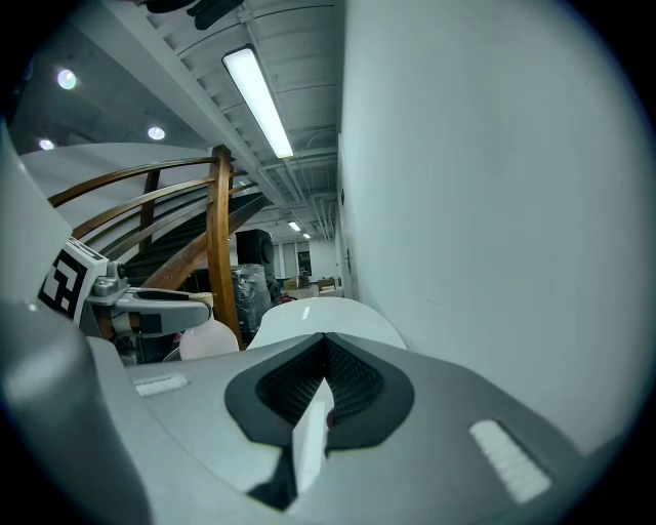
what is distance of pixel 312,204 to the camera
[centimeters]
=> 295.3
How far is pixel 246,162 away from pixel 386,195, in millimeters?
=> 1838
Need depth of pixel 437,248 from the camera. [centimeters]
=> 26.4
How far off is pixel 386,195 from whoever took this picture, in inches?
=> 18.8
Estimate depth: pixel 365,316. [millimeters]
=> 655
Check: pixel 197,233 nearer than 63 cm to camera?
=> no
